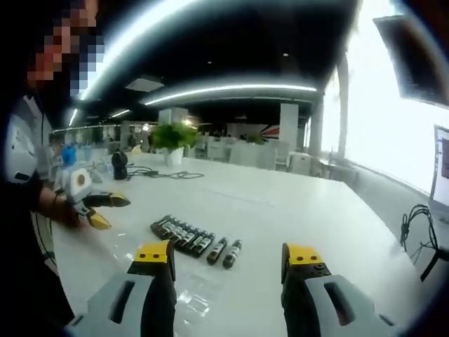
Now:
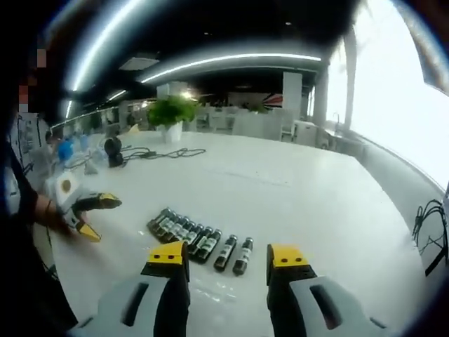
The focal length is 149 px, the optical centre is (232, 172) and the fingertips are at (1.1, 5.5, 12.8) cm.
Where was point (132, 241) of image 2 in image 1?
[135, 238]
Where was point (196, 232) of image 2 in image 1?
[193, 233]
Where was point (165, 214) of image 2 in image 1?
[167, 219]
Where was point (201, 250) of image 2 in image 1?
[197, 246]
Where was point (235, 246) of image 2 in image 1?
[226, 245]
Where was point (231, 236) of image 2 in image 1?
[224, 238]
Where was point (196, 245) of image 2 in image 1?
[193, 242]
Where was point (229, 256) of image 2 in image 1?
[220, 251]
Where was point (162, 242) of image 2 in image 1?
[163, 240]
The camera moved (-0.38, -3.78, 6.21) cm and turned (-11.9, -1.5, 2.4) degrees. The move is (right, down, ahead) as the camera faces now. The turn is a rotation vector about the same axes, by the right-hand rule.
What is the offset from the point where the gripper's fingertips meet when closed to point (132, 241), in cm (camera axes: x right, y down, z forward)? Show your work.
In image 1: (135, 238)
Lens distortion: significant, but it mostly cancels in the depth
With the camera's turn undone = (135, 238) rotated by (11.9, 1.5, -2.4) degrees = (149, 206)
Shift in y = 206 - 241 = -35 px
Pixels from centre = 206 - 172 = 34 px
Depth = (focal length * move down - pixels from centre * move ahead) / shift = (149 * (-3.78) - 34 * 6.21) / (-35) = (-563.22 - 211.14) / (-35) = -774.36 / (-35) = 22.1 cm
Right of the camera: about -19.6 cm
Down from the camera: about 13.6 cm
From the fingertips = (right, down, depth) - fingertips = (-19.6, 13.6, 22.1) - (1.1, 5.5, 12.8) = (-20.7, 8.1, 9.3) cm
Would closing now pinch that exact spot? no
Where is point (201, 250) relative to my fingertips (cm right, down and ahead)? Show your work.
In image 1: (197, 246)
Lens distortion: significant, but it mostly cancels in the depth
With the camera's turn undone = (197, 246) rotated by (11.9, 1.5, -2.4) degrees = (206, 211)
Shift in y = 211 - 250 = -39 px
Pixels from centre = 211 - 172 = 39 px
Depth = (focal length * move down - pixels from centre * move ahead) / shift = (149 * (-3.78) - 39 * 6.21) / (-39) = (-563.22 - 242.19) / (-39) = -805.41 / (-39) = 20.7 cm
Right of the camera: about -4.8 cm
Down from the camera: about 12.3 cm
From the fingertips = (right, down, depth) - fingertips = (-4.8, 12.3, 20.7) - (1.1, 5.5, 12.8) = (-5.9, 6.8, 7.9) cm
Would closing now pinch that exact spot? no
